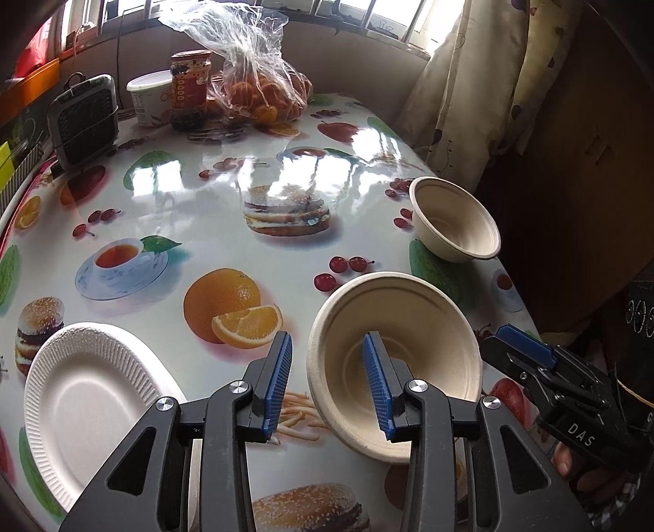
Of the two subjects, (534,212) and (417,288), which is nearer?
(417,288)

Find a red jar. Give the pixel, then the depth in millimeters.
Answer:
[190, 88], 255 millimeters

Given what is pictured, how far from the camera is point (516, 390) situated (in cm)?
20.4

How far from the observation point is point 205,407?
2.77 inches

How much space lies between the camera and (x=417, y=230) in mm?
266

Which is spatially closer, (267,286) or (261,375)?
(261,375)

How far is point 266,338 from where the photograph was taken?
184 millimetres

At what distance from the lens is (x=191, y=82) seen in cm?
24.8

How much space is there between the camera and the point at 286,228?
0.811 feet

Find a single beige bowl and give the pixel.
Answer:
(456, 219)

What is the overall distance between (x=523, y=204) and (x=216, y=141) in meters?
0.98

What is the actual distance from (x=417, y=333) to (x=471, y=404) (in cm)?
12.5

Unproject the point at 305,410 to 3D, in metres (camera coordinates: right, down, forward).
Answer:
(-0.015, 0.097, 0.162)

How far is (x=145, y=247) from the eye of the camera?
0.634ft

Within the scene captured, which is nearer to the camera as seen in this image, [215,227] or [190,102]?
[215,227]

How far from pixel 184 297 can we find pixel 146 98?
35.7cm

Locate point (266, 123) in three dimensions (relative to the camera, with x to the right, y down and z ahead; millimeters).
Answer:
(-99, -253, 359)

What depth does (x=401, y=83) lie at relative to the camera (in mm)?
570

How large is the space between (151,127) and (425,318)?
498 mm

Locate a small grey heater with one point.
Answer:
(84,119)

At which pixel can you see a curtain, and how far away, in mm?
[470, 82], 363 mm

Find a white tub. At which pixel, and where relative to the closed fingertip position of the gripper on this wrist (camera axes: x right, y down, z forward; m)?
[149,98], offset (-0.285, -0.320, 0.125)
